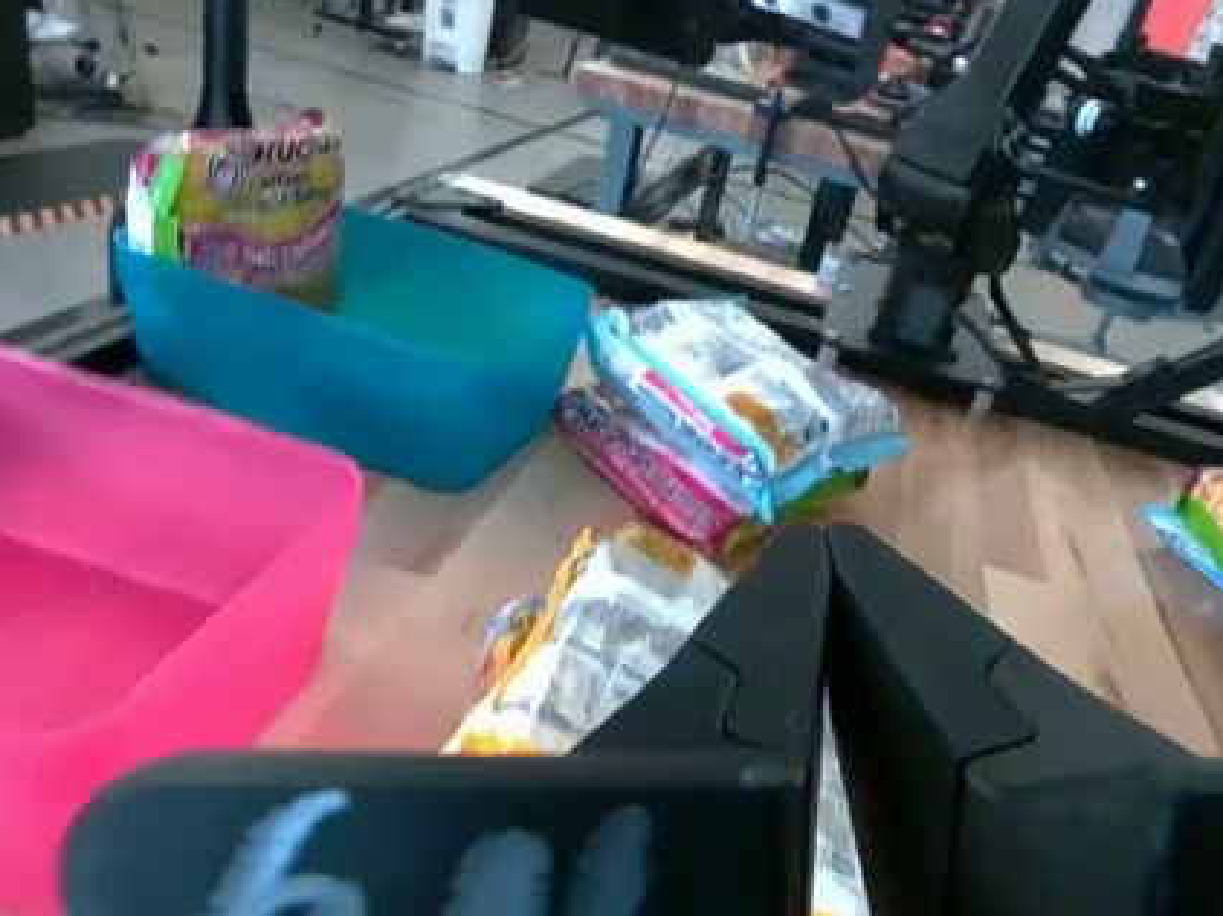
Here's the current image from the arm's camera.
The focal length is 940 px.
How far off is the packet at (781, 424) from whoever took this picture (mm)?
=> ~403 millimeters
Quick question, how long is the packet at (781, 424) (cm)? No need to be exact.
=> ~14 centimeters
